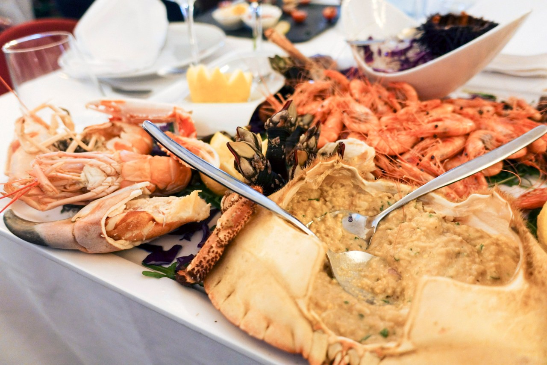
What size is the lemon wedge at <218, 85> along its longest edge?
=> approximately 6.4 cm
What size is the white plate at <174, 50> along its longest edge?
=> approximately 22.8 cm
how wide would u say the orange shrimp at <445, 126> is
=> approximately 2.0 cm
